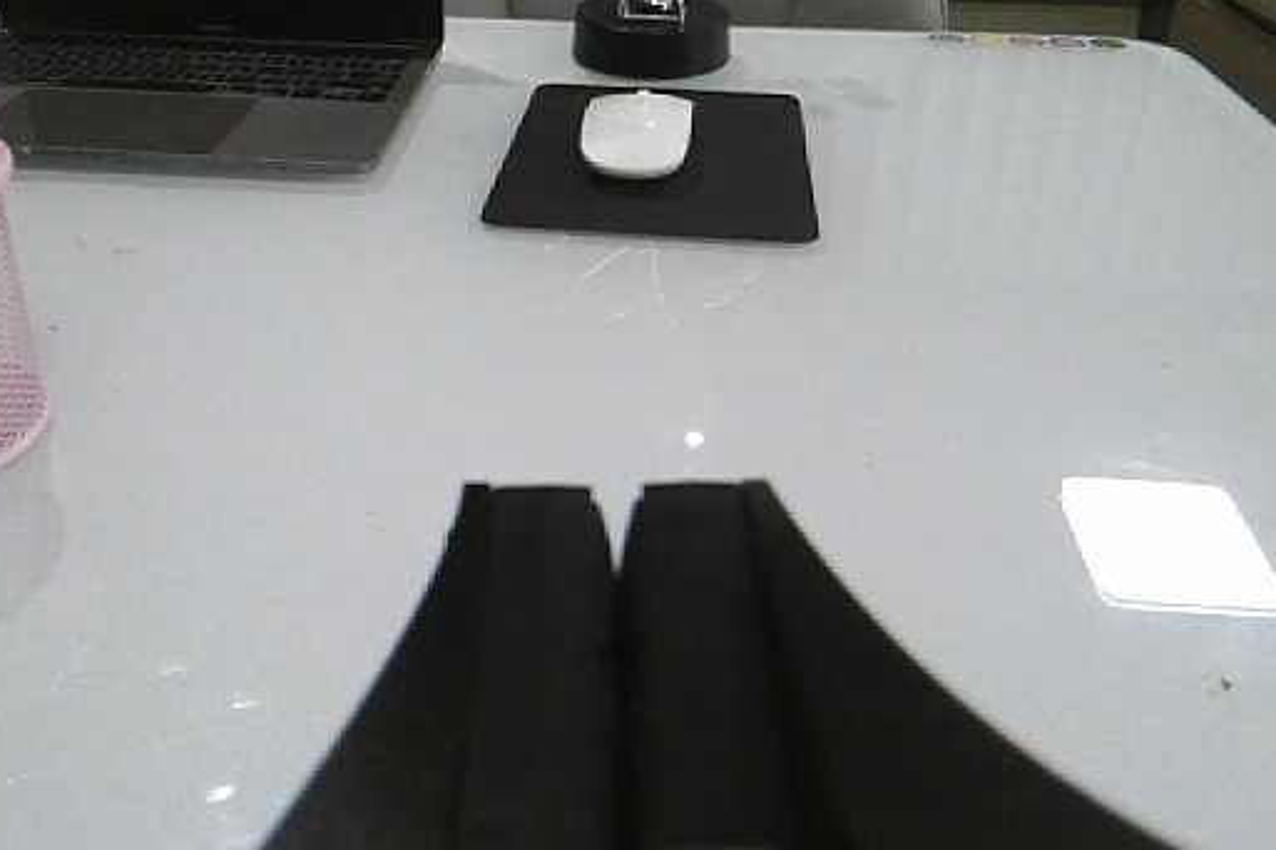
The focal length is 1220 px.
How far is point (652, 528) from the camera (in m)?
0.108
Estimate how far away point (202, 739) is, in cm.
31.7
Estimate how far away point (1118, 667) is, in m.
0.344
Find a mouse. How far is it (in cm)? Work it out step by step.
Pixel: (635, 130)
Opposite edges: (580, 134), (690, 134)
Apparent span = 690 - 580 = 110 px
Actual span ≈ 5.7 cm
Distance from the camera = focal length × actual span / apparent span = 1220 × 5.7 / 110 = 63.2 cm
